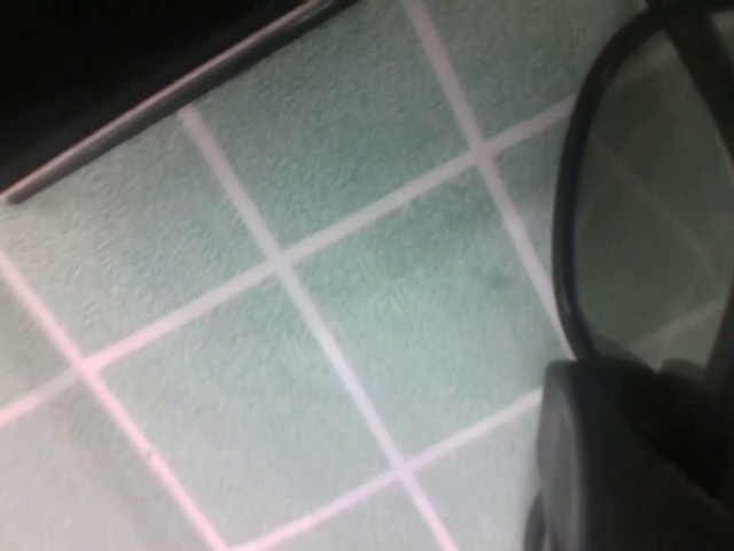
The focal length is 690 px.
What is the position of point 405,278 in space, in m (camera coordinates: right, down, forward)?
(0.009, -0.001, 0.124)

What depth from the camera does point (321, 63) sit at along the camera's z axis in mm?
111

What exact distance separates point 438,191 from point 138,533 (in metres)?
0.086

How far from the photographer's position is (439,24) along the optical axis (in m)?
0.111

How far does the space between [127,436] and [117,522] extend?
1.8 centimetres

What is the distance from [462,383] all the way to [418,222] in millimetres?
33

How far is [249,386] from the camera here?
4.99 inches

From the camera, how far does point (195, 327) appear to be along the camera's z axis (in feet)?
0.401

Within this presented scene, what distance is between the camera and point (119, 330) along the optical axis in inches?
4.76

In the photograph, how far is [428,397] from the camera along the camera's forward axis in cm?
13.2

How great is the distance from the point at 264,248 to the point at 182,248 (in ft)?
0.045

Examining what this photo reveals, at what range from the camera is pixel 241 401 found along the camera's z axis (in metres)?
0.128

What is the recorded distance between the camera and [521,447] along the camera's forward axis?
0.137m

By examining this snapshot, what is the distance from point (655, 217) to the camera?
4.94 inches

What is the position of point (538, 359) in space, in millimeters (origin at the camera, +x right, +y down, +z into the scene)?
(34, 15, 132)

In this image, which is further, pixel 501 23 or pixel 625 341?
pixel 625 341

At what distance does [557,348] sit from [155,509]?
82 mm

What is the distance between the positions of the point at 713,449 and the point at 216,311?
0.260ft

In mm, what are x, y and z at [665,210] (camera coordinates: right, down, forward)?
(55, -13, 125)
